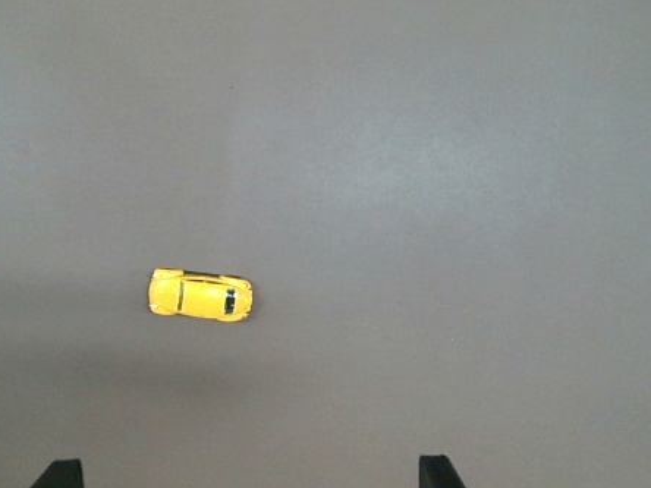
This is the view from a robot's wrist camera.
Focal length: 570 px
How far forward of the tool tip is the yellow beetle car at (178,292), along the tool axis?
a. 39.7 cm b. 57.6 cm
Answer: a
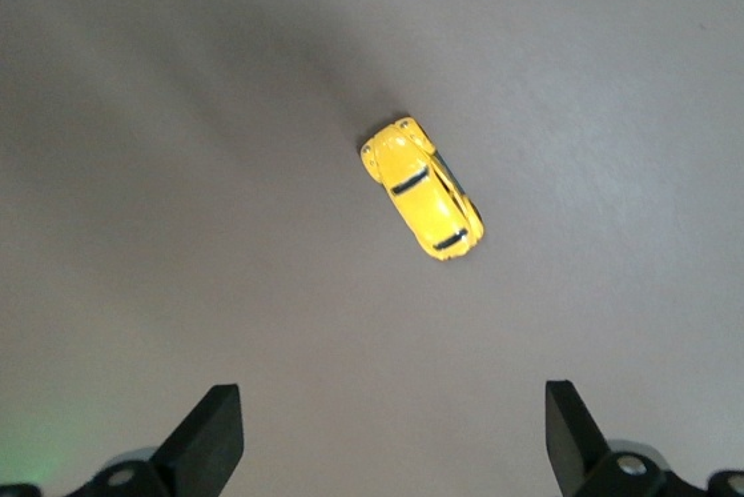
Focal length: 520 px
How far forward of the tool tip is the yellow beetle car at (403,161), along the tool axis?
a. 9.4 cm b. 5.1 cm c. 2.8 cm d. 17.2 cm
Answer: d
